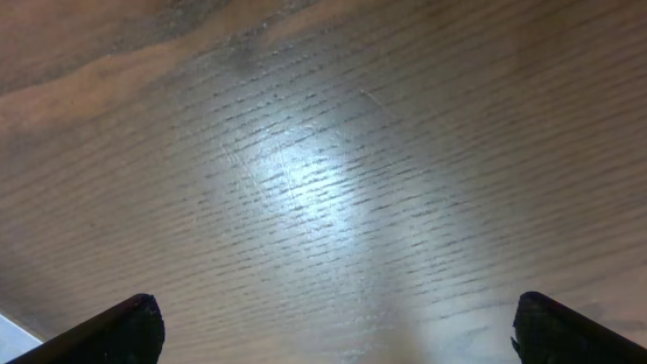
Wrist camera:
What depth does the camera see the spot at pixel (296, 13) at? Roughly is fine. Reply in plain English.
12 cm or so.

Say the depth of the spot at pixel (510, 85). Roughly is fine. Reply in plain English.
Depth: 13 cm.

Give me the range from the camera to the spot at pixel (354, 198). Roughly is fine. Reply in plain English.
Roughly 16 cm from the viewpoint.

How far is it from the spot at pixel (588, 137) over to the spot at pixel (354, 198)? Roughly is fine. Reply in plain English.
Roughly 9 cm.

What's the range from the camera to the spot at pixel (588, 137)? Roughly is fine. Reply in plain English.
Its depth is about 14 cm.

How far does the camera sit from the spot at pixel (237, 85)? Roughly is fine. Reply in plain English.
Looks like 14 cm.

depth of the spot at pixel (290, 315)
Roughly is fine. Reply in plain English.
Its depth is about 21 cm.

